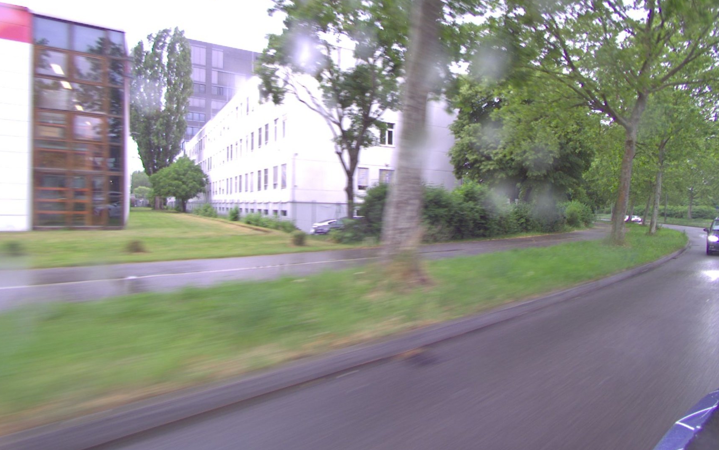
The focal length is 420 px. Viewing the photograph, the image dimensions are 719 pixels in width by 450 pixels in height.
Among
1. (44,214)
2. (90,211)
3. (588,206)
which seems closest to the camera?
(90,211)

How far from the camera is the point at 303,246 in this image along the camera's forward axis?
14472mm

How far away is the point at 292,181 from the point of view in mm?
31875

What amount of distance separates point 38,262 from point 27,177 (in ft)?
34.8

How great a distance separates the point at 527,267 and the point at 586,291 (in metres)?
1.90

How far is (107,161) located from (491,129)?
25.1 meters

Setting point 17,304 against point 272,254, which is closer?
point 17,304

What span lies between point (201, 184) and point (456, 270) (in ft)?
202

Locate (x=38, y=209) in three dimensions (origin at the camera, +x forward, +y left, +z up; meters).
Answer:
(17.72, 13.73, 0.62)

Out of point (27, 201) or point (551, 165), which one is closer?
point (27, 201)

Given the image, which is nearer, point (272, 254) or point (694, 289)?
point (694, 289)

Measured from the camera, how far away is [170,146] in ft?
223

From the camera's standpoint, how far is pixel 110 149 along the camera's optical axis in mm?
18570

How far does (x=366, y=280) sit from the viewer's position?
7627 mm

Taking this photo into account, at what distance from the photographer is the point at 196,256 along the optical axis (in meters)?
11.3

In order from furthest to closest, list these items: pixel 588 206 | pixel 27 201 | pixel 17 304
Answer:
1. pixel 588 206
2. pixel 27 201
3. pixel 17 304

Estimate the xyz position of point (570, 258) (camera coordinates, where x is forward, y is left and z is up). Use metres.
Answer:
(12.16, -6.07, -0.93)

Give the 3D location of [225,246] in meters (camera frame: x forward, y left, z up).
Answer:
(14.01, 4.50, -0.69)

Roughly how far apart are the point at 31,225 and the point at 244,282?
1507cm

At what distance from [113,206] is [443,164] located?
28085 millimetres

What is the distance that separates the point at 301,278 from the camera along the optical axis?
798 cm

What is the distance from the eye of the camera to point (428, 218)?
758 inches

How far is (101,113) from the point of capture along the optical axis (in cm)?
2002
